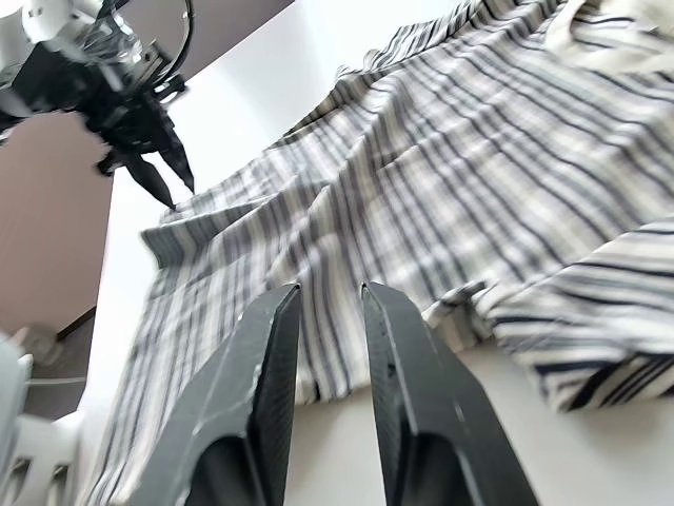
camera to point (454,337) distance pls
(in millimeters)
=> 149 mm.
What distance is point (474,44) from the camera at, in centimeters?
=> 29.4 cm.
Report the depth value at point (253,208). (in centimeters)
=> 29.6 cm.
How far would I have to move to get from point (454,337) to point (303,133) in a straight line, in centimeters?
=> 29.1 cm.
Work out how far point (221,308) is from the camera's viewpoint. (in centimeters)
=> 25.0 cm.
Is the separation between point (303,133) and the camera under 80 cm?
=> Yes.
